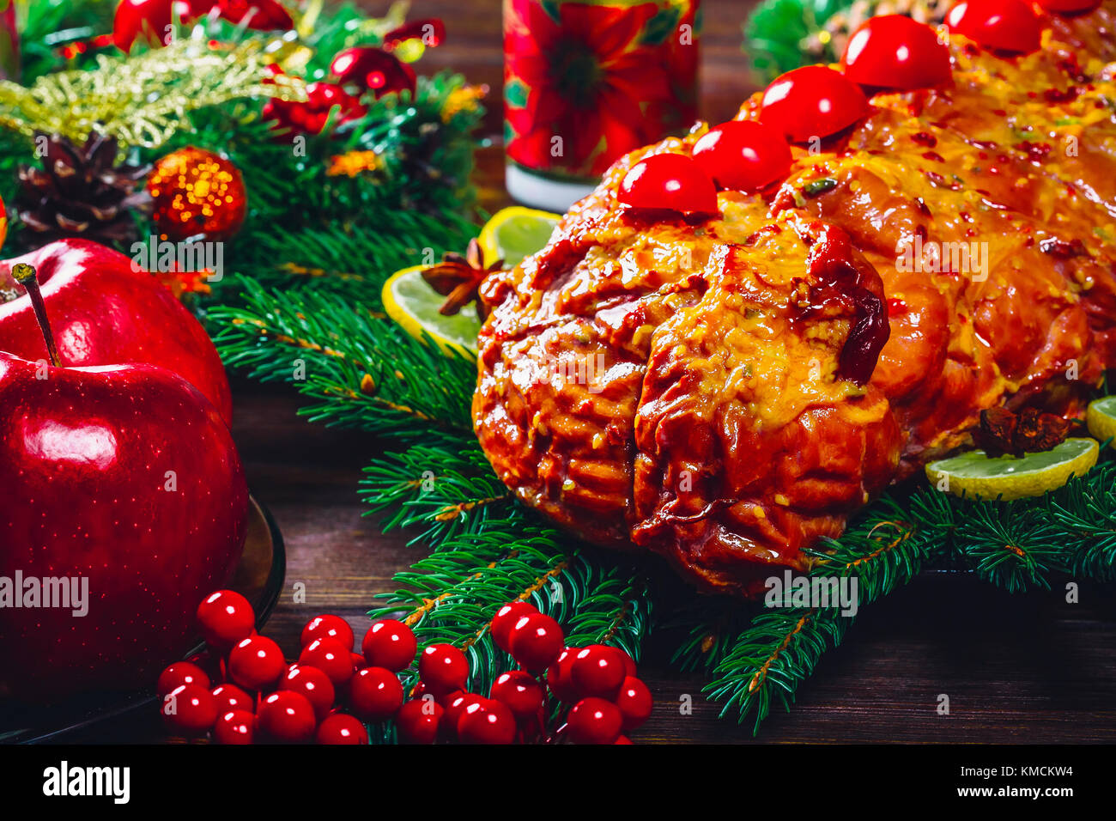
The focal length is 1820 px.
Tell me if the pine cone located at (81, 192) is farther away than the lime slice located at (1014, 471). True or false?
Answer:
True
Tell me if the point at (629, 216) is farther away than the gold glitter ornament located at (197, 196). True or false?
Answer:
False
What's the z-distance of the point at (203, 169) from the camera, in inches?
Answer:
Approximately 25.8 in
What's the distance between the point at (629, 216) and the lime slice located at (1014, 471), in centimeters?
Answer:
Approximately 13.3 cm
